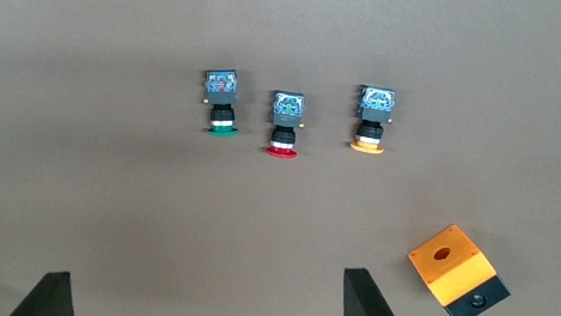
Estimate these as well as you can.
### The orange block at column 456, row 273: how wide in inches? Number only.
2.9

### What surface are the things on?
They are lying on a plain, flat grey surface.

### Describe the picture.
Three small dark push-button-like parts with green, red and yellow ends lie on a grey surface, with an orange and black block at the lower right and dark gripper fingers at the bottom edge.

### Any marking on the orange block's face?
Yes, it has a dark round hole in its face, with small dots near the corners.

